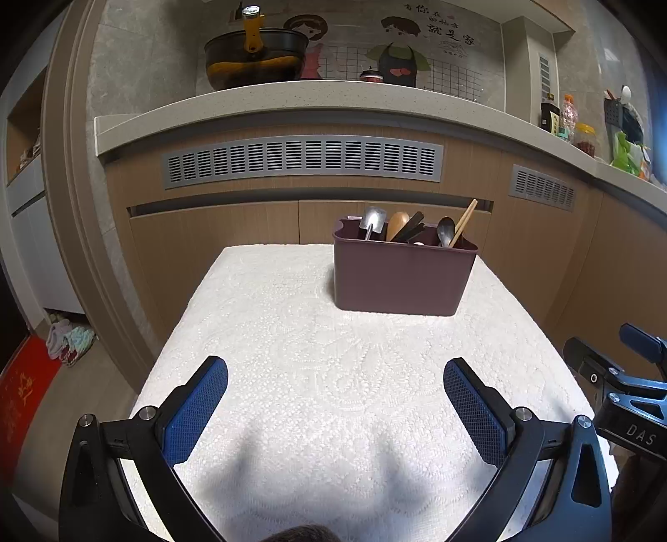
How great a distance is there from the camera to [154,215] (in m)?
0.477

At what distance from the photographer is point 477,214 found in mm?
504

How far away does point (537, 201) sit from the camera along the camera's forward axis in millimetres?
479

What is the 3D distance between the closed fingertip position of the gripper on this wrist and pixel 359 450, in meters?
0.122

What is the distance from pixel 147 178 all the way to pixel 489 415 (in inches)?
25.90

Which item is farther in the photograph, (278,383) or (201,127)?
(201,127)

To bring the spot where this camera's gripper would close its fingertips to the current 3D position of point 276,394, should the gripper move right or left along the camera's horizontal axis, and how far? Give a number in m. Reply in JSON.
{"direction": "left", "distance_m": 0.057}

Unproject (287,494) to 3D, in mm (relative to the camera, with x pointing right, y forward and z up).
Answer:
(-37, 146, -165)

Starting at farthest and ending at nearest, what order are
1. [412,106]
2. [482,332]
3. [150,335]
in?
[150,335] → [412,106] → [482,332]

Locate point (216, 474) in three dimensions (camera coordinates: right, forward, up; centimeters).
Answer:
(-9.8, 15.1, -16.0)

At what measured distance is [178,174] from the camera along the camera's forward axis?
0.436 m

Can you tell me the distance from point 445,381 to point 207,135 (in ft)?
1.776

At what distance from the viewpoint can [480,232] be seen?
0.526 meters

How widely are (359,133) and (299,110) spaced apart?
0.398 ft

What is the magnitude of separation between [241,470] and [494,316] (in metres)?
0.380

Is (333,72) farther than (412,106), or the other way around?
(333,72)

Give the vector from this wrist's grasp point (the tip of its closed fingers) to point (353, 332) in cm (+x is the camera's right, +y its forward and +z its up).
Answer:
(2.4, 18.1, -2.7)

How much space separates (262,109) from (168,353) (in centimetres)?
41.6

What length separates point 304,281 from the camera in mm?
406

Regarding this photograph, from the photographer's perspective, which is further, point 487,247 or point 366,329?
point 487,247

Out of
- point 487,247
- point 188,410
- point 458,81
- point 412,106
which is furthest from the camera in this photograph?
point 458,81

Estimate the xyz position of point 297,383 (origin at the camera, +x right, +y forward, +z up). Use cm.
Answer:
(-3.7, 24.4, -10.3)

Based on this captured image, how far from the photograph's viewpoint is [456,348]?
0.931 feet

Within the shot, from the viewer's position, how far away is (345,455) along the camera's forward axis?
179 millimetres

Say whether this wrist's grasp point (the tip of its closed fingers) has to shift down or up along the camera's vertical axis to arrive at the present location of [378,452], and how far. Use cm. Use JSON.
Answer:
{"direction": "down", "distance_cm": 11.0}

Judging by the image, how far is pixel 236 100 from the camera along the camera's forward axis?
0.352 m

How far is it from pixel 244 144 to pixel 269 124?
62 millimetres
